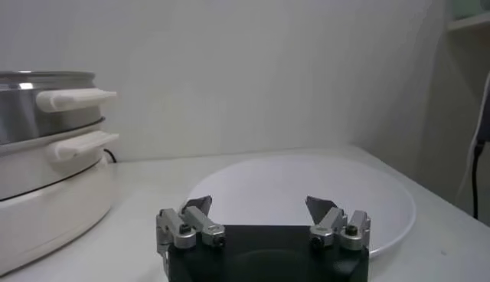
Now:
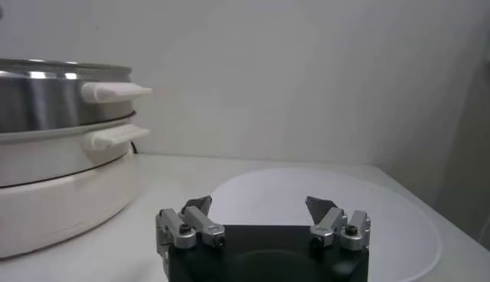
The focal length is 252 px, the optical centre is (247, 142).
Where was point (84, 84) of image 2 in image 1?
[39, 93]
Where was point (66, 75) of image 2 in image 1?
[21, 85]
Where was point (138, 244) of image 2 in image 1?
[120, 251]
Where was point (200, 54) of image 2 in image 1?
[168, 54]
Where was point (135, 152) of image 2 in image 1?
[114, 162]
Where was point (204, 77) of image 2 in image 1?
[174, 77]
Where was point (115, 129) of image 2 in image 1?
[81, 137]
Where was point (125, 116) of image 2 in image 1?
[93, 122]
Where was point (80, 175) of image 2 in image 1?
[48, 188]
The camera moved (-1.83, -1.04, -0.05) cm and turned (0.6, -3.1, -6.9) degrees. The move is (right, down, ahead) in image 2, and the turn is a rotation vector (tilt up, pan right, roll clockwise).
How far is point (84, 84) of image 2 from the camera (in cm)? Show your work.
In image 1: (39, 93)
Lens distortion: small
Corrected for the turn = (39, 93) rotated by (-0.6, 3.1, 6.9) degrees = (68, 75)
Parallax in x = 68 - 84 = -16 px
Pixels from centre = 68 - 247 = -179 px
Depth = (focal length * move right - pixels from centre * move ahead) / parallax = (252 * (-1.83) - (-179) * (-0.05)) / (-16) = (-461.16 - 8.95) / (-16) = -470.11 / (-16) = 29.4 cm
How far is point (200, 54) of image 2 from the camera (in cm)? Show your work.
In image 1: (168, 54)
Lens distortion: small
Corrected for the turn = (168, 54) rotated by (-0.6, 3.1, 6.9) degrees = (194, 50)
Parallax in x = 194 - 200 = -6 px, too small to triangulate
Depth ≈ 61.9 cm
